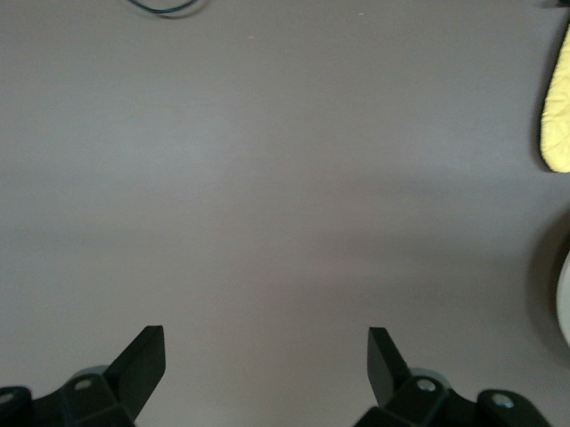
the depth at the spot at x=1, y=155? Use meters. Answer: 0.502 meters
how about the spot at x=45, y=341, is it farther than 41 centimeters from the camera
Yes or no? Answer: Yes
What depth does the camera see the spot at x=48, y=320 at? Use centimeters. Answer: 53.5 centimeters
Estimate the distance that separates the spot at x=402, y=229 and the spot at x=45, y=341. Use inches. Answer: 22.8 inches
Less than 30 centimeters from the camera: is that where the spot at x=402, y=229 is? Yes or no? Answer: No
